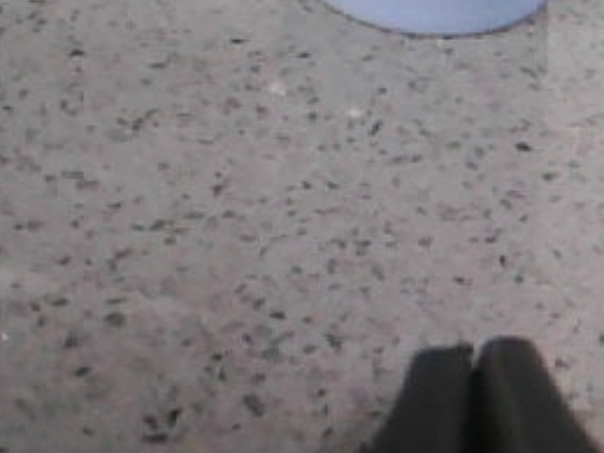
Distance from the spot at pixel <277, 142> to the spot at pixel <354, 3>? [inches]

I get 1.7in.

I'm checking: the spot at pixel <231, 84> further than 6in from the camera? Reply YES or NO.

YES

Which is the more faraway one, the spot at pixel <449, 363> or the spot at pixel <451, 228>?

The spot at pixel <451, 228> is more distant.

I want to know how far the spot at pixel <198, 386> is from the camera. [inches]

Looks like 6.3in.

